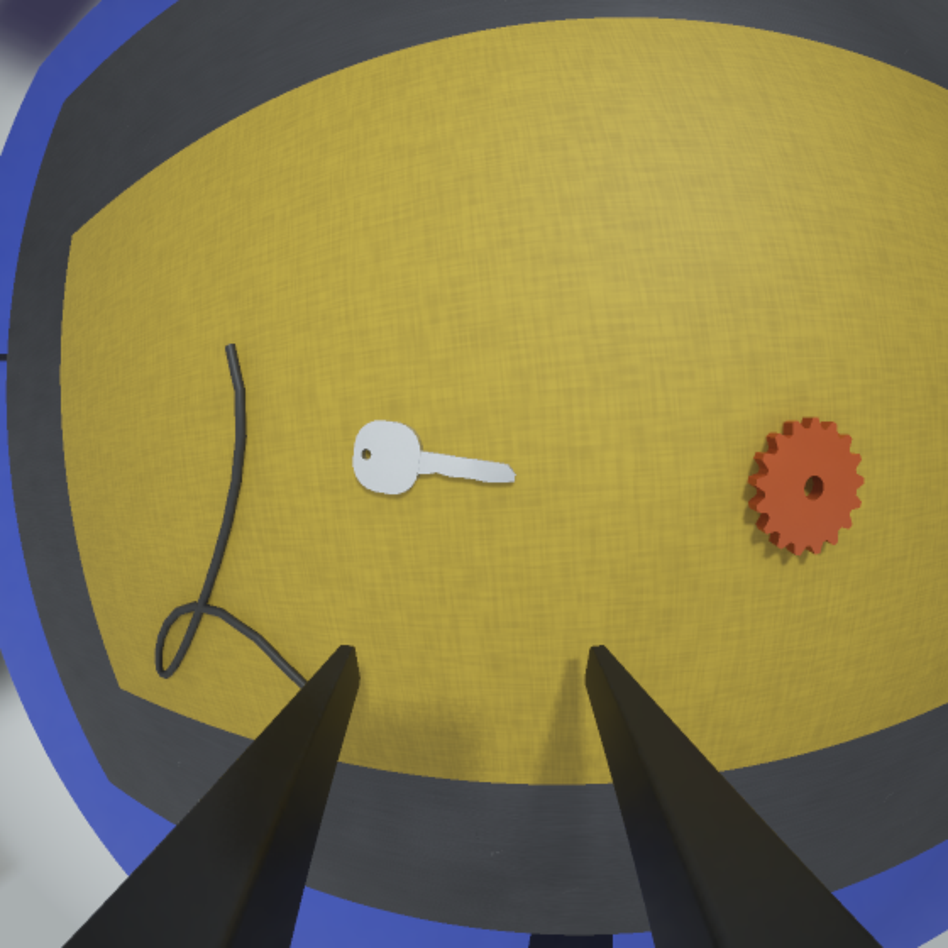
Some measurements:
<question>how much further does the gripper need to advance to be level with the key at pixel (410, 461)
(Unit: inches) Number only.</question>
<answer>1.4</answer>
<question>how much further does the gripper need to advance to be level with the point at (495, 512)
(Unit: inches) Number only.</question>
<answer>1.2</answer>
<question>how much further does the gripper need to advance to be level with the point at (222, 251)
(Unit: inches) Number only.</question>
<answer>2.8</answer>
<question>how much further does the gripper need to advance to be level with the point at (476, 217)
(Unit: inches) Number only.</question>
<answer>1.8</answer>
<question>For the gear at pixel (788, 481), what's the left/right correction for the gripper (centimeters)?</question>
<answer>right 10.2</answer>
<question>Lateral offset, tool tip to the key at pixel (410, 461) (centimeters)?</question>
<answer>left 2.1</answer>
